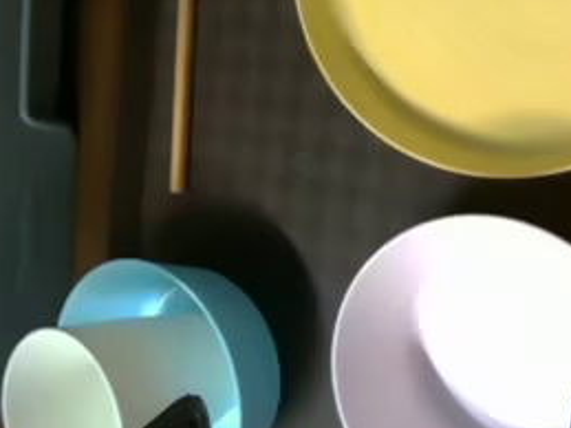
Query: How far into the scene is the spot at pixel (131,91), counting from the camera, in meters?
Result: 0.393 m
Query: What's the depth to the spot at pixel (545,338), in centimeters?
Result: 26.7 cm
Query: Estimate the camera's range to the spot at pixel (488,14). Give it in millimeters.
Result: 271 mm
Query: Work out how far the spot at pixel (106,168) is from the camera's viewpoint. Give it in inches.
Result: 16.1 in
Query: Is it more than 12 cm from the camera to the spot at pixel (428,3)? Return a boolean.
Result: true
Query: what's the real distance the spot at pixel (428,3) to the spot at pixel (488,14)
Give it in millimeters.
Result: 26 mm
